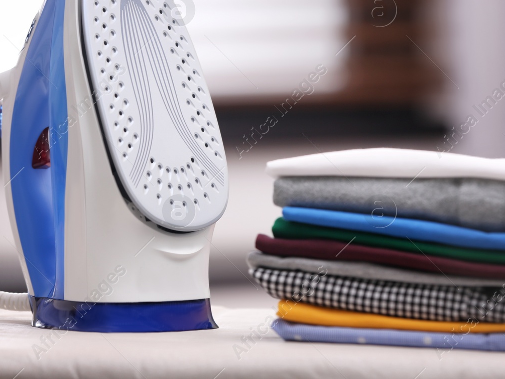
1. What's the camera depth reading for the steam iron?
Around 0.599 m.
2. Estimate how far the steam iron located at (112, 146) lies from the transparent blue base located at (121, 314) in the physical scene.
Around 0.103 m.
